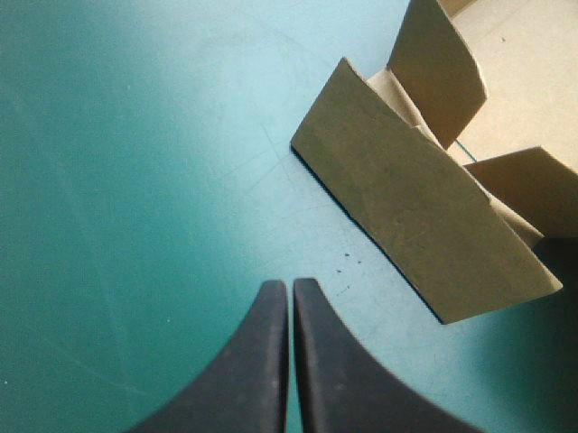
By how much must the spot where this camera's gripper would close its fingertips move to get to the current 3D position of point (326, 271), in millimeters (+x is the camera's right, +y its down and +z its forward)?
(29, 27, 215)

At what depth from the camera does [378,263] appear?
1.106 feet

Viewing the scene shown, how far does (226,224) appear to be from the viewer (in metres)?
0.344

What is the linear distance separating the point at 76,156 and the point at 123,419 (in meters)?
0.198

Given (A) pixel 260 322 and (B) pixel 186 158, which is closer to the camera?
(A) pixel 260 322

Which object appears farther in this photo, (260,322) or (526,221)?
(526,221)

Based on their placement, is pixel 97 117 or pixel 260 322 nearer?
pixel 260 322

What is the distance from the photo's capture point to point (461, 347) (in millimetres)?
323

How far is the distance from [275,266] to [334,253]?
4.6 centimetres

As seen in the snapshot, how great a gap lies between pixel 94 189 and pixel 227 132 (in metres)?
0.113

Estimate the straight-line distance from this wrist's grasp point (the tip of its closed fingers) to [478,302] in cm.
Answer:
21.8

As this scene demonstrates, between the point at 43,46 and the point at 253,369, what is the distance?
39.7cm

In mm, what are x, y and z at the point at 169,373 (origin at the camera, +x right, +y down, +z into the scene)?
(-82, 126, 316)

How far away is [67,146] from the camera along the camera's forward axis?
1.179ft

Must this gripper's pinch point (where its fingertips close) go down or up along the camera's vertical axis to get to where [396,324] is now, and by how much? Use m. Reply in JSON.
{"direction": "down", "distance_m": 0.063}

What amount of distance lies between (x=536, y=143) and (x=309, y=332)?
34.4 cm

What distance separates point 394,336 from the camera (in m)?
0.324

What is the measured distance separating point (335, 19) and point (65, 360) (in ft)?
1.125

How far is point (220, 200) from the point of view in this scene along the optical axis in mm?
349

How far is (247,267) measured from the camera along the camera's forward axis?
13.22 inches

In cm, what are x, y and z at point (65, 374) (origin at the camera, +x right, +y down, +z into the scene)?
(-15.4, 12.6, 31.6)

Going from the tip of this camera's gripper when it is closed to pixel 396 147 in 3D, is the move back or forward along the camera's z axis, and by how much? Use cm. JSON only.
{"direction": "forward", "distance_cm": 15.4}

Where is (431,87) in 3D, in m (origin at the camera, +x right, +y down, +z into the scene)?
(0.102, -0.076, 0.316)

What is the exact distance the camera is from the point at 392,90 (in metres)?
0.367

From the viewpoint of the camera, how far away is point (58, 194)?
34.9 cm
